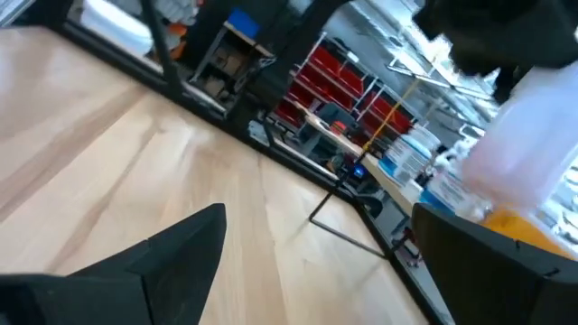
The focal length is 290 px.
Give me the depth of the spot at (189, 254). No need to be exact.
=> Around 77mm
distance from camera to the spot at (254, 177)? No need to be exact.
=> Around 511mm
How far does the camera sit from the spot at (235, 32)? No need to be exact.
=> Around 4045mm
Depth of the spot at (347, 99) from the viewer? No need to be exact.
=> Around 4607mm
